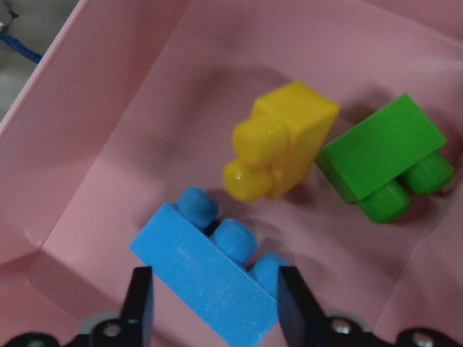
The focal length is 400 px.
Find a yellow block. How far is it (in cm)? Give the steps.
Pixel: (283, 134)
Edge pixels: (246, 201), (304, 85)
Span in pixels = √((304 - 246)² + (201 - 85)²) = 130 px
Physical span ≈ 7.6 cm
Distance from the camera = focal length × physical span / span in pixels = 400 × 7.6 / 130 = 23.4 cm
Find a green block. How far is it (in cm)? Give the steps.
Pixel: (392, 147)
Edge pixels: (341, 194), (438, 130)
Span in pixels = √((438 - 341)² + (194 - 130)²) = 116 px
Physical span ≈ 6.7 cm
Distance from the camera = focal length × physical span / span in pixels = 400 × 6.7 / 116 = 23.1 cm
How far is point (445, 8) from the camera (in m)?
0.264
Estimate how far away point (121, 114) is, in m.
0.308
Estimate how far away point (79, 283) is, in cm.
28.5
